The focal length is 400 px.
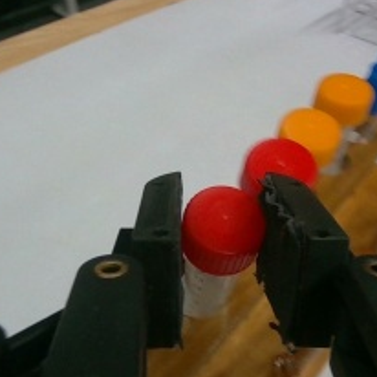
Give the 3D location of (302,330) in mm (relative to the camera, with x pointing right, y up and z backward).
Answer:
(23, -28, -79)

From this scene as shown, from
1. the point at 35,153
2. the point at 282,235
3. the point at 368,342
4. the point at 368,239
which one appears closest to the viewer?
the point at 368,342

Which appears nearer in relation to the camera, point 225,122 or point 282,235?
point 282,235

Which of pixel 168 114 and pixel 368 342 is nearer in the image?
pixel 368 342

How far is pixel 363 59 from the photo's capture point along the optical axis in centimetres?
41.9

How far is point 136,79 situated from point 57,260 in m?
0.207

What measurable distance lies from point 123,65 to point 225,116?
127 millimetres

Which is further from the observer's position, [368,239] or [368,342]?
[368,239]

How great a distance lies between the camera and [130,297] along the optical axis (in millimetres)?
64

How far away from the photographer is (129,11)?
0.528 metres

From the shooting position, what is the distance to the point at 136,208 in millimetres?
271

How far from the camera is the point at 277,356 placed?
0.619ft

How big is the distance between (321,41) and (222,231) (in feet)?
1.366

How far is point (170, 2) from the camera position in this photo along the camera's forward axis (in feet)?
1.810

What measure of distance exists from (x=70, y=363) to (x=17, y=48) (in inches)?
18.88

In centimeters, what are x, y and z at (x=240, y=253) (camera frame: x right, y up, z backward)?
(1.2, -1.5, -9.3)

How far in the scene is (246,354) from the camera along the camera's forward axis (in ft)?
0.622

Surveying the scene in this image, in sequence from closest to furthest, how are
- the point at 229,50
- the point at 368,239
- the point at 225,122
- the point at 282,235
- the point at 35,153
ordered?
the point at 282,235 → the point at 368,239 → the point at 35,153 → the point at 225,122 → the point at 229,50

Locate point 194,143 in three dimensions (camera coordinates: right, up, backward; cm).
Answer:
(0.5, 3.6, -31.9)

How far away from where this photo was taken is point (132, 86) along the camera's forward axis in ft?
1.224

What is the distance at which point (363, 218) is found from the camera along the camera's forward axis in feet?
0.823

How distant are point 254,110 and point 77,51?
19.9cm

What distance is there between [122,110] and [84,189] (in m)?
0.096
